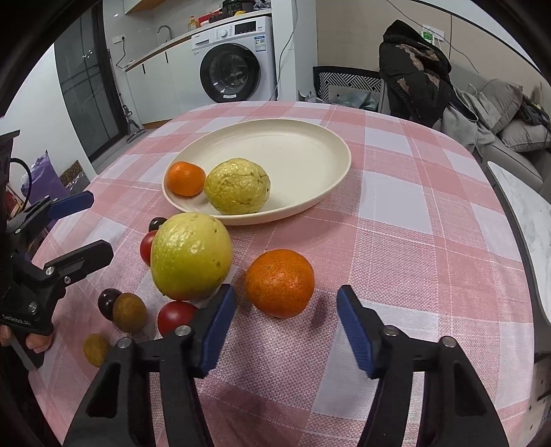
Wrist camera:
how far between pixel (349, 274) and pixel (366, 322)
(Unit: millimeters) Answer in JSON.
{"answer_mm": 68}
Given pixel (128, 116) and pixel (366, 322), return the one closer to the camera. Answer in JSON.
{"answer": "pixel (366, 322)"}
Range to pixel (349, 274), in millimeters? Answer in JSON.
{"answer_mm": 147}
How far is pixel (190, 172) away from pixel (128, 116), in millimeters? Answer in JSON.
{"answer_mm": 2827}
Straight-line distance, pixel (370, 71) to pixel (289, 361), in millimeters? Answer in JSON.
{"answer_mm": 2185}
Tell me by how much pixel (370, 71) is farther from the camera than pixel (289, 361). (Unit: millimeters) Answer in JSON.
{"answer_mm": 1255}
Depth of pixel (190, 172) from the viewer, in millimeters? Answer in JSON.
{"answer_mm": 188}
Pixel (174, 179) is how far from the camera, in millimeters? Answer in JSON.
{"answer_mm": 185}
